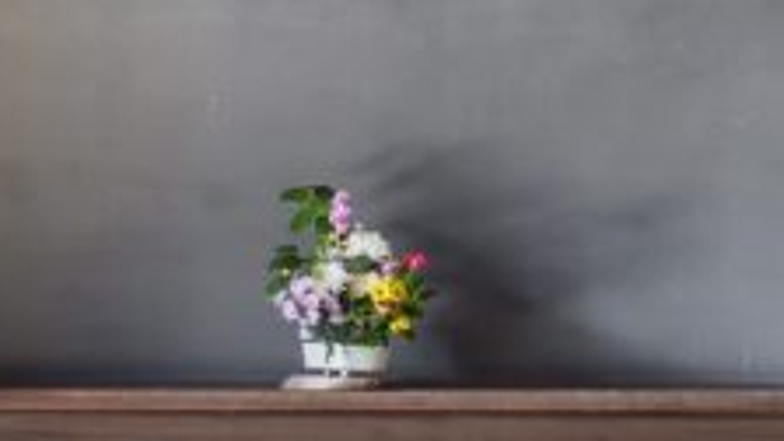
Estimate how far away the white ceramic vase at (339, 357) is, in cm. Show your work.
Opposite edges: (299, 350), (390, 357)
Real size ≈ 25.8 cm
Apparent size = √((390 − 299)² + (357 − 350)²) = 91 px
Focal length ≈ 2940 px
Depth = focal length × real size / apparent size = 2940 × 25.8 / 91 = 833.5 cm
